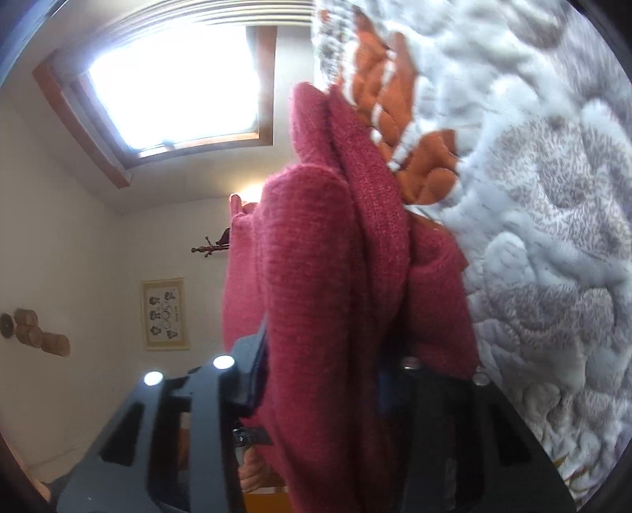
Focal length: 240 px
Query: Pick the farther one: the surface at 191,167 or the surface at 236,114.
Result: The surface at 191,167.
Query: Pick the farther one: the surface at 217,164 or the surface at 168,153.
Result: The surface at 217,164.
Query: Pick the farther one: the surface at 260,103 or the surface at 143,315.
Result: The surface at 143,315.
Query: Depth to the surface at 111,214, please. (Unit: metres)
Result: ~2.52 m.
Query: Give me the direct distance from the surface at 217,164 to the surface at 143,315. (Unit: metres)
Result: ~2.16 m.
